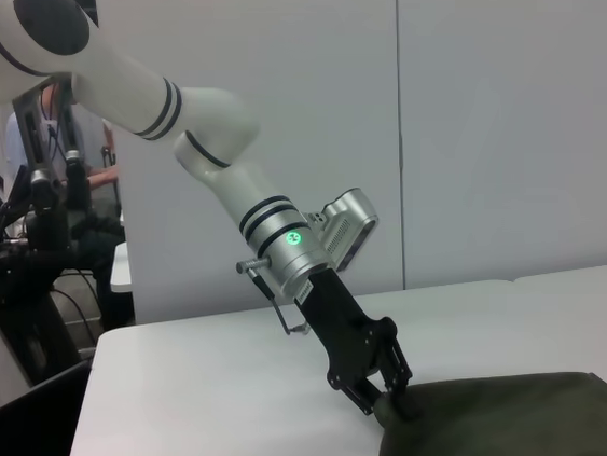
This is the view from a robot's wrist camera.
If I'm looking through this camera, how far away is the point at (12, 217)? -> 1.61 meters
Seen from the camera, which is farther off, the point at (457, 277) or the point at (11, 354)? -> The point at (11, 354)
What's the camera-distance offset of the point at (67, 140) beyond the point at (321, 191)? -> 1.17 meters
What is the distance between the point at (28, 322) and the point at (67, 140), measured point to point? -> 0.62 meters
